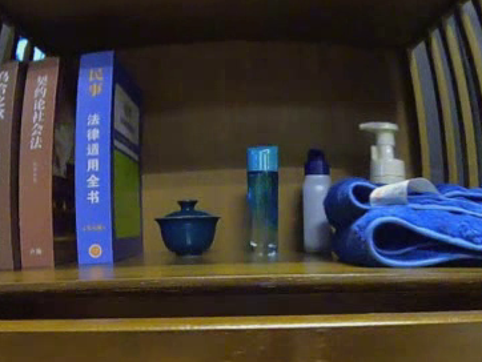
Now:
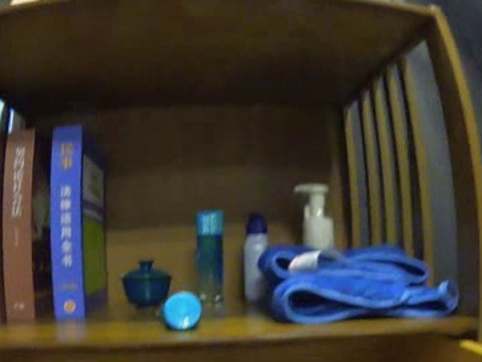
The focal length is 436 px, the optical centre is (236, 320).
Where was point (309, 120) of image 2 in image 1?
[369, 61]
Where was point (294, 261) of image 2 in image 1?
[377, 191]
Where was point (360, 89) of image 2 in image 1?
[426, 29]
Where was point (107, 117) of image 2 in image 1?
[140, 54]
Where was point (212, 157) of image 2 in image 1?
[263, 95]
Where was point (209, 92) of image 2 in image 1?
[259, 25]
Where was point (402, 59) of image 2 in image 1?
out of view
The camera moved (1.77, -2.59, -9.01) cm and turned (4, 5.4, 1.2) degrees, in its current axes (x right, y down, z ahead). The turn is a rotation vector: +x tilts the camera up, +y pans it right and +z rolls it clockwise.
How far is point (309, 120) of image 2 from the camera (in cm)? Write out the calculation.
In image 1: (369, 61)
Lens distortion: too large to triangulate
Estimated depth ≈ 65.7 cm
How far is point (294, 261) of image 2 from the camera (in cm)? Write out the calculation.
In image 1: (377, 191)
Lens distortion: too large to triangulate
Estimated depth ≈ 40.8 cm
